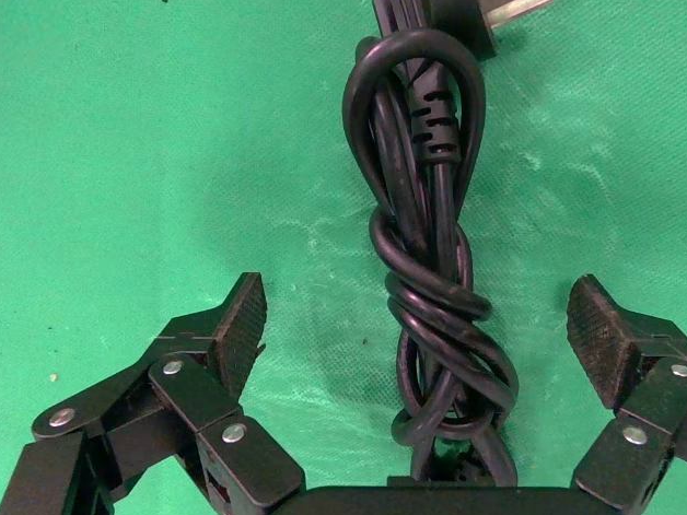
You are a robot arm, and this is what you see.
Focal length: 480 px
In this image, is the spot at pixel (323, 501) over 0.05 m away from the camera? Yes or no?
Answer:
yes
distance from camera to the spot at pixel (267, 358) (m)? Reply in plain English.
Answer:
Its depth is about 0.181 m.
I'd like the distance from the camera to the spot at pixel (442, 282). Measure in m. Reply in plain English.
Answer:
I'd estimate 0.132 m.
